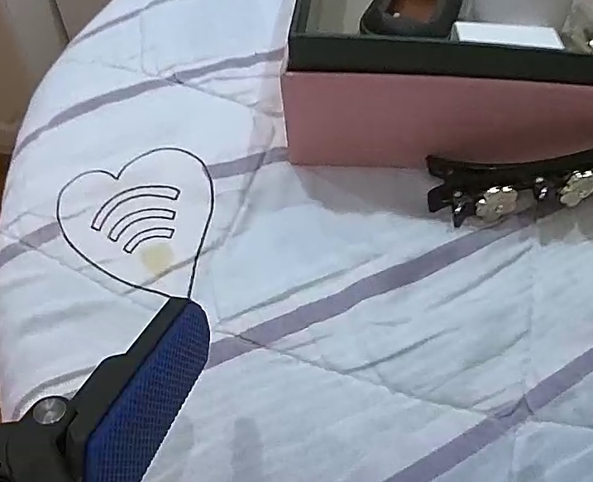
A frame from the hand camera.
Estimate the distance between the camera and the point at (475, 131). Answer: ~171mm.
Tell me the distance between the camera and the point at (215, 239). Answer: ~178mm.
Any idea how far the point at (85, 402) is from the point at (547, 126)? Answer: ~168mm.
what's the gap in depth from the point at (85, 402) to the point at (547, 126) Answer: ~82mm.
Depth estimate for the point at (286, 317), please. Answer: ~162mm.
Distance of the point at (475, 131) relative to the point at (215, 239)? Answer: ~100mm.
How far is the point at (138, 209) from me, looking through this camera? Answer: ~186mm.
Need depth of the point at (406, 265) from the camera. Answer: ~169mm.
